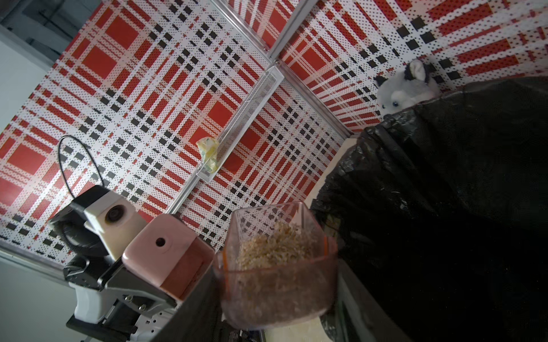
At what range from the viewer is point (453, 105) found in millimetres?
188

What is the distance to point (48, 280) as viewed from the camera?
65.2 cm

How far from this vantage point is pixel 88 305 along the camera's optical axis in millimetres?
360

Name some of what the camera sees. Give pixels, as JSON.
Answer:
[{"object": "sharpener", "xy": [166, 252]}, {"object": "tray", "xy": [275, 266]}]

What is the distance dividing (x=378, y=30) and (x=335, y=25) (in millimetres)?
106

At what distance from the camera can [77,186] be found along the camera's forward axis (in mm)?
652

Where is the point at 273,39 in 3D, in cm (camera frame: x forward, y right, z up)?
(67.4, -0.9, 42.3)

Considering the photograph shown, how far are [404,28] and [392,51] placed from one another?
0.193ft

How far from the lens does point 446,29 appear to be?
0.339 m

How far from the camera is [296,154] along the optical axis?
34.02 inches

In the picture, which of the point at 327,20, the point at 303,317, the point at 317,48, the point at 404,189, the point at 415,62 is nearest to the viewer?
the point at 303,317

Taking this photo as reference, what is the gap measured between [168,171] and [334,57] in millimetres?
680

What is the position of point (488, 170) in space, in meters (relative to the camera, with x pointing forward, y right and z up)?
(0.210, 0.233, -0.002)

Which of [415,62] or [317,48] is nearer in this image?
[415,62]

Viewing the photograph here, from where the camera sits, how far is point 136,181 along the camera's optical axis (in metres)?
0.703

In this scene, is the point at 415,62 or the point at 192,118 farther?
the point at 192,118

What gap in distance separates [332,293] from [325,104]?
82.6cm

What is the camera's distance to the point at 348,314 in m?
0.061
